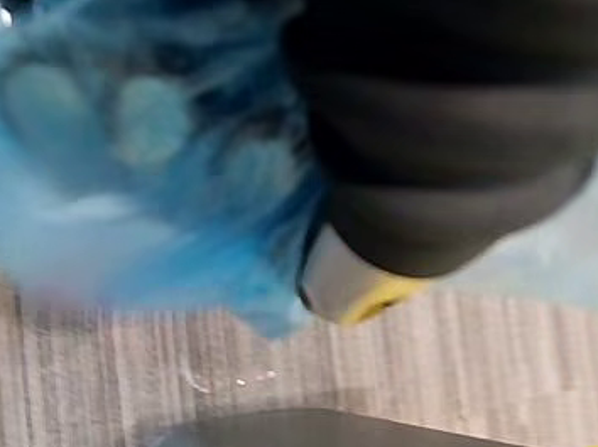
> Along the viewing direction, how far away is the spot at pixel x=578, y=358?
98.4cm
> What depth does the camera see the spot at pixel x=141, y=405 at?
56.9cm
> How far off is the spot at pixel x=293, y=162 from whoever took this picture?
9.7cm
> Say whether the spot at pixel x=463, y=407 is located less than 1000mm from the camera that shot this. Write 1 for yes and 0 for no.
1
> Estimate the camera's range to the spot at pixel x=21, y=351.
51.7cm
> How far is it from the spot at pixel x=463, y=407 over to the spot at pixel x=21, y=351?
65.8cm
